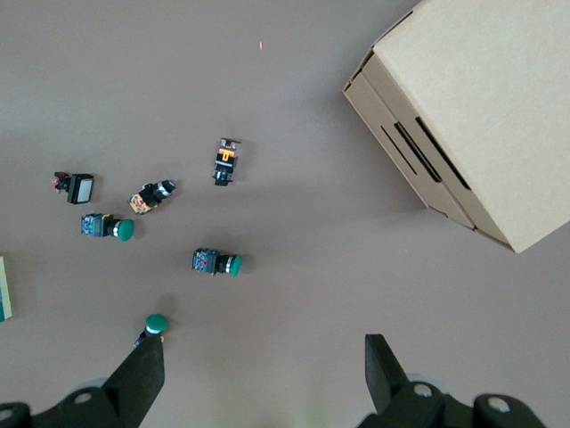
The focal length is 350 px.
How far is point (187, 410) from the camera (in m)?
0.683
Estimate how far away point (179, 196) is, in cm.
59.5
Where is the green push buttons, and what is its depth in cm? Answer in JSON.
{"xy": [216, 261], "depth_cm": 59.1}
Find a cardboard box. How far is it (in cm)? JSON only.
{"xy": [472, 107], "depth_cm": 30.8}
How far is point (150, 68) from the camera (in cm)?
55.4
